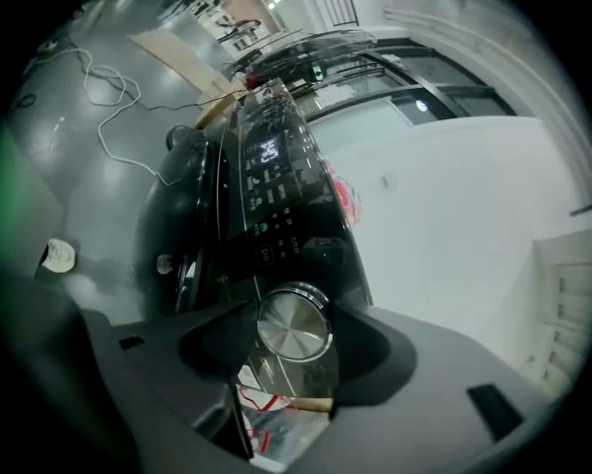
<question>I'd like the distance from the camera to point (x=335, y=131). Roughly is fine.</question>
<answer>Approximately 133 cm</answer>
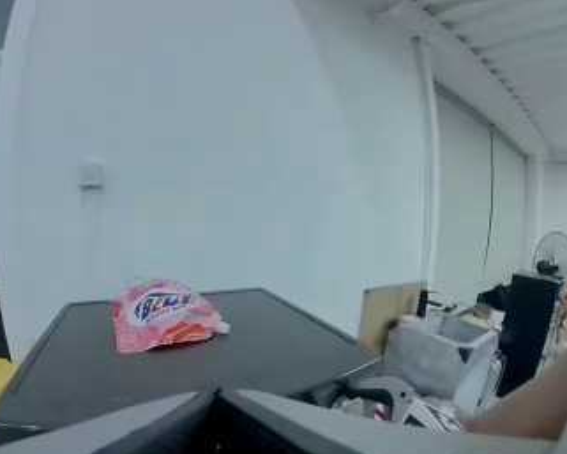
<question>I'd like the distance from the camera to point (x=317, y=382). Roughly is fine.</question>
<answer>Approximately 36 cm</answer>
